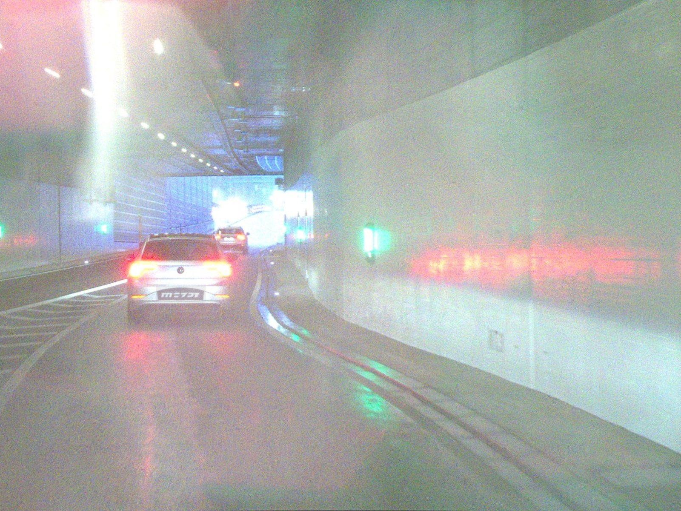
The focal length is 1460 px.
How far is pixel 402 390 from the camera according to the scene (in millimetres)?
14299

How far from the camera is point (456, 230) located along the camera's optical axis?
16521 mm

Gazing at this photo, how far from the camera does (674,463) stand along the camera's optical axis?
9.39 meters

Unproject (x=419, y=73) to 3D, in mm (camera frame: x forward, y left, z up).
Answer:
(17945, -975, 2225)

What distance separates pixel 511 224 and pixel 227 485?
6.14 metres

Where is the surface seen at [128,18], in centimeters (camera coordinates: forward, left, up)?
(2338, 340, 377)

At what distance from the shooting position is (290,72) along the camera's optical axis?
3346 cm

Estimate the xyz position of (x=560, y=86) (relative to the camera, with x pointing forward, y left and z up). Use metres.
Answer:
(12.31, -1.86, 1.42)

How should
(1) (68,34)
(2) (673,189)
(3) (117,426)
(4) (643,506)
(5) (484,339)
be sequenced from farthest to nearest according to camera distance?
1. (1) (68,34)
2. (5) (484,339)
3. (3) (117,426)
4. (2) (673,189)
5. (4) (643,506)

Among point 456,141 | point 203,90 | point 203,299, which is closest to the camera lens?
point 456,141

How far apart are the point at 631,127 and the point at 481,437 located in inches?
101

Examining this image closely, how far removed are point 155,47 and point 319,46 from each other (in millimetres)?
3223

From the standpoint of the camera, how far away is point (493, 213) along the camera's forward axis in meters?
14.7

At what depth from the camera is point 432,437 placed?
10.9 meters

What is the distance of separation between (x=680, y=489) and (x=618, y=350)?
2.30 meters

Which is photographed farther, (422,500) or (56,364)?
(56,364)

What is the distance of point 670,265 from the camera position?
9688 millimetres

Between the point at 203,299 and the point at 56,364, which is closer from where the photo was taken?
the point at 56,364

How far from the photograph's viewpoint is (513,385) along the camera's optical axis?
14.0 meters

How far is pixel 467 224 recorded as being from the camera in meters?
16.0

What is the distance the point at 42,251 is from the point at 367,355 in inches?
1377

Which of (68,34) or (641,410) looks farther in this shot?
(68,34)

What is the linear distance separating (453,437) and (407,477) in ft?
6.03
